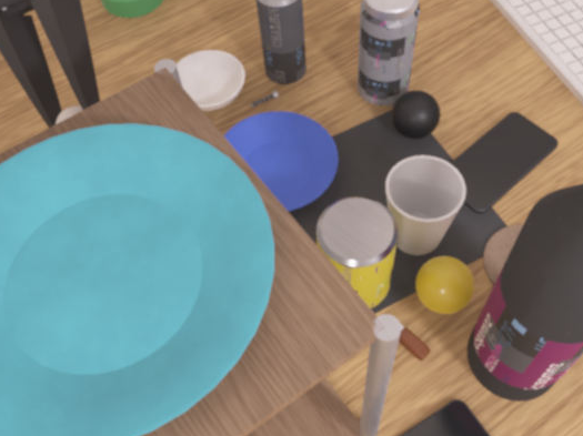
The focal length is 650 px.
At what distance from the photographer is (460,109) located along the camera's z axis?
79.4 cm

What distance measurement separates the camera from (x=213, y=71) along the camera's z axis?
33.04 inches

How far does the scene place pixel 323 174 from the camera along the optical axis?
737mm

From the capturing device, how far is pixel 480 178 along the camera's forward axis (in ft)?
2.395

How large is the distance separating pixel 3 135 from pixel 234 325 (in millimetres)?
582

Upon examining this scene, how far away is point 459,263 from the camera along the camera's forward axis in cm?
63.0

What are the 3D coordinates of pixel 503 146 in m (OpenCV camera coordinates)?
(0.247, -0.083, 0.750)

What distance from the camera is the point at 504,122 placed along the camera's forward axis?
30.25 inches

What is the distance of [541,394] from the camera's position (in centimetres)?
60.4

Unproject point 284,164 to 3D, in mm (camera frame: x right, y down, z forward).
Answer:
(-8, -62, 761)

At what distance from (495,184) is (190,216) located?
1.413 feet

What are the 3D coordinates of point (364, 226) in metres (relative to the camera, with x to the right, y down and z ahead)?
(0.067, 0.008, 0.589)

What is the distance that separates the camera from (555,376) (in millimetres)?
552

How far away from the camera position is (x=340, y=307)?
14.90 inches

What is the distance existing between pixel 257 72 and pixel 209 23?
0.117 metres

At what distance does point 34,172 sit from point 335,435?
35.2cm
